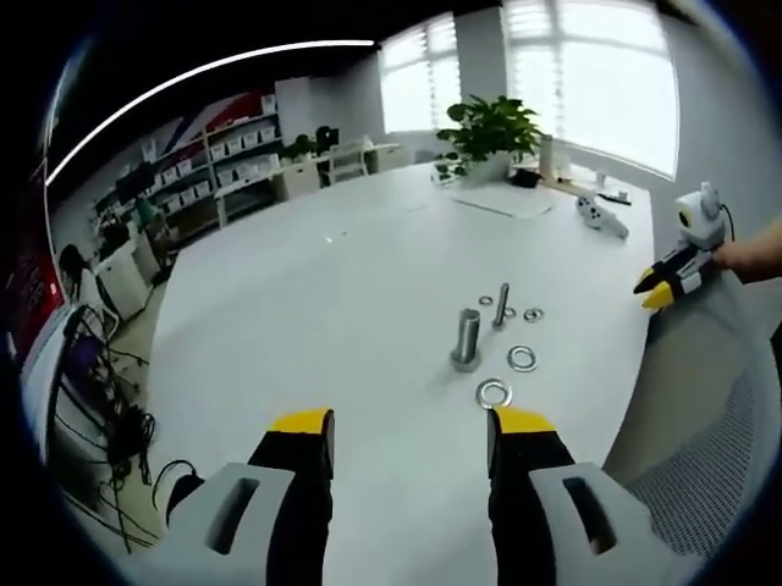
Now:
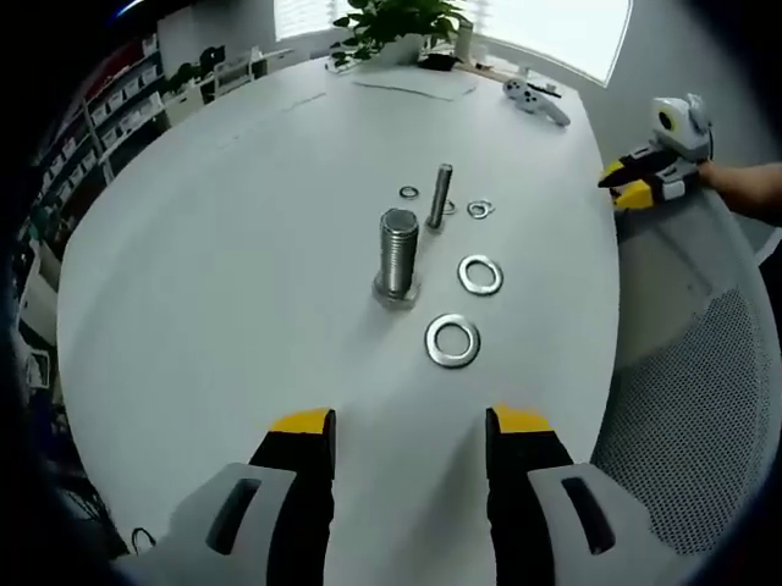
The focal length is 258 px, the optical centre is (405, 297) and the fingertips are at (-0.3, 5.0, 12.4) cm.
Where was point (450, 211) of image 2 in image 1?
[511, 315]
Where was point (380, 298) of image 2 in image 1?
[454, 363]
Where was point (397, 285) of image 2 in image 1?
[466, 354]
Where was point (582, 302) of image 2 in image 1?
[600, 384]
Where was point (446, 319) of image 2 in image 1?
[493, 381]
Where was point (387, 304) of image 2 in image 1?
[457, 367]
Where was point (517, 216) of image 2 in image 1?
[562, 322]
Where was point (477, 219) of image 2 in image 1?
[529, 322]
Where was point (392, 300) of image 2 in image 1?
[461, 365]
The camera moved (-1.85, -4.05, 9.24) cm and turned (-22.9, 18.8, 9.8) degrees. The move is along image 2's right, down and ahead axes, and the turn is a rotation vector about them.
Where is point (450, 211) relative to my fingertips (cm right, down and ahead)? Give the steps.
In image 1: (511, 315)
Lens distortion: too large to triangulate
Depth ≈ 21.9 cm
Right of the camera ≈ 4.0 cm
Down from the camera ≈ -7.6 cm
From the fingertips = (right, down, depth) − fingertips = (4.0, -7.6, 21.9) − (-0.3, 5.0, 12.4) = (4.3, -12.6, 9.5) cm
Between the fingers? no
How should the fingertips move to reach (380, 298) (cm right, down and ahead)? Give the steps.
In image 1: (454, 363)
Lens distortion: small
With the camera's turn undone = (454, 363) rotated by (22.9, -18.8, -9.8) degrees = (369, 256)
Parallax in y = 256 − 298 = -42 px
Pixels from centre = 256 − 297 = -41 px
Depth = (focal length × move down − pixels from centre × move ahead) ÷ parallax = (258 × (-4.05) − (-41) × 9.24) ÷ (-42) = (-1044.9 − (-378.84)) ÷ (-42) = -666.06 ÷ (-42) = 15.9 cm
Right of the camera = (x − centre x) × depth ÷ focal length = (380 − 405) × 15.9 ÷ 258 = -1.5 cm
Down from the camera = (y − centre y) × depth ÷ focal length = (298 − 297) × 15.9 ÷ 258 = 0.1 cm
From the fingertips = (right, down, depth) − fingertips = (-1.5, 0.1, 15.9) − (-0.3, 5.0, 12.4) = (-1.2, -4.9, 3.5) cm
Between the fingers? no
